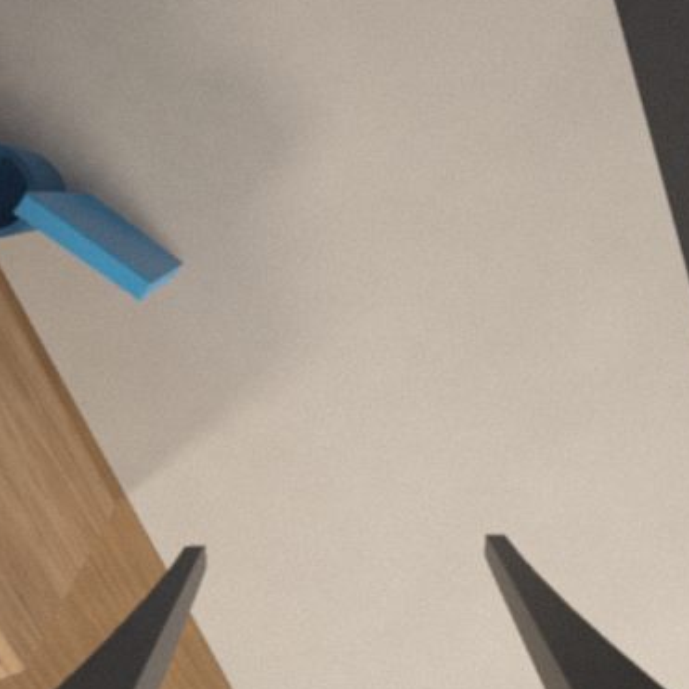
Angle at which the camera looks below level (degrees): 73°
